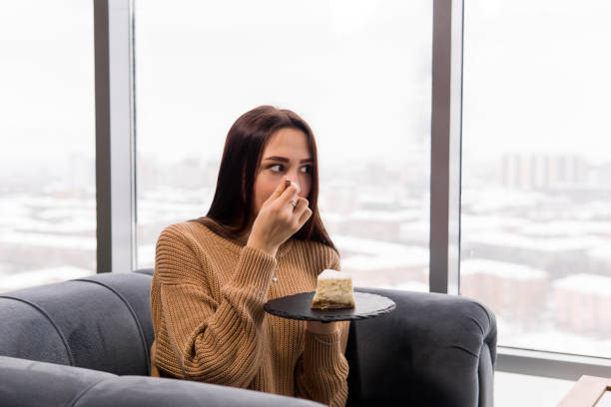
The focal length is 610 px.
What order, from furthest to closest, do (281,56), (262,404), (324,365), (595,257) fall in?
(281,56) > (595,257) > (324,365) > (262,404)

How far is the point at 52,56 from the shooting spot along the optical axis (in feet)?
8.85

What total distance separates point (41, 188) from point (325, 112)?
4.61 feet

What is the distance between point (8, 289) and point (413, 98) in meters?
2.14

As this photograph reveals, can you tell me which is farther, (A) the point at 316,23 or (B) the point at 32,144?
(B) the point at 32,144

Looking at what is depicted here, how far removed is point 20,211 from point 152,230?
0.75 m

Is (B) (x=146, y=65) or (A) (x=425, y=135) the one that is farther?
(B) (x=146, y=65)

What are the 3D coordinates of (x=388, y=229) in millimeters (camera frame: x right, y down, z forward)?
(296, 94, 2148)

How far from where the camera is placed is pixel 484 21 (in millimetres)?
2006

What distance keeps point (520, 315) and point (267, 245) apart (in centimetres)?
111

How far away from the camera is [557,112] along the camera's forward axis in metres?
1.92

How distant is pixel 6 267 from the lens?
115 inches

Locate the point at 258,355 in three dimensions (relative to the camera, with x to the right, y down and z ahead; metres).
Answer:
(-0.10, 0.32, 1.29)

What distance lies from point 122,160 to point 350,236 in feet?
3.18

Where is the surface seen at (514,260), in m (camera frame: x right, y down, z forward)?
(0.69, 0.19, 2.01)

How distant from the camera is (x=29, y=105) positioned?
2789 millimetres

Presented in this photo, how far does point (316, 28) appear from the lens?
2219 mm

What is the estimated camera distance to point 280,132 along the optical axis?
148 centimetres

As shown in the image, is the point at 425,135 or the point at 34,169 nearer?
the point at 425,135

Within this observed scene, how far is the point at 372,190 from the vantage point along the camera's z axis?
85.0 inches

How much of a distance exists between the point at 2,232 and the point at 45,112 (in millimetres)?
636

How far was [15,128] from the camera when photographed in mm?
2822

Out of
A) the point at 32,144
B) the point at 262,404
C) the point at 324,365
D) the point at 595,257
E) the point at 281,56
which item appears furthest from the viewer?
the point at 32,144
